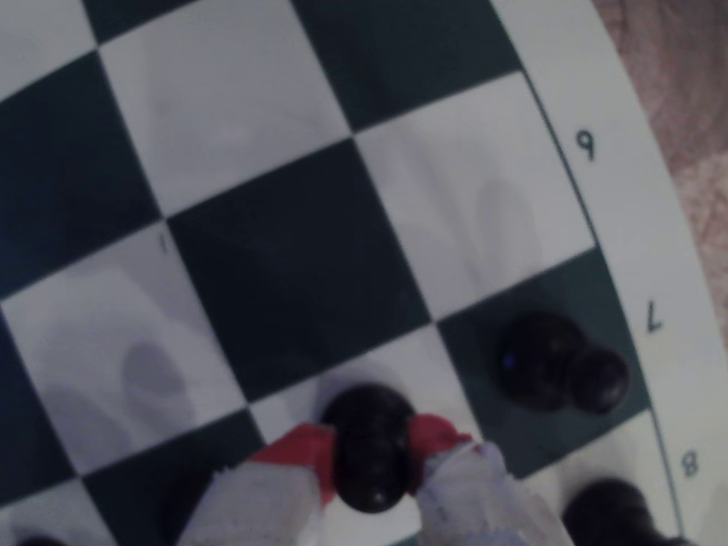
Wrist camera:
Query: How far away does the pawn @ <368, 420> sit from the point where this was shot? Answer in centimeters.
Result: Approximately 11.5cm.
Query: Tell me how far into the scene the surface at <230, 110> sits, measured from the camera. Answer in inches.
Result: 4.8in.
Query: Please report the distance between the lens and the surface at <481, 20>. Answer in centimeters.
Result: Roughly 12.8cm.
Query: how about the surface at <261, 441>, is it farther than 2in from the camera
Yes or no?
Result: yes
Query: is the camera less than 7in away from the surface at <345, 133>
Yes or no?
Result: yes
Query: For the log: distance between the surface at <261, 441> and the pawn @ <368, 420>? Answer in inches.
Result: Close to 0.9in.
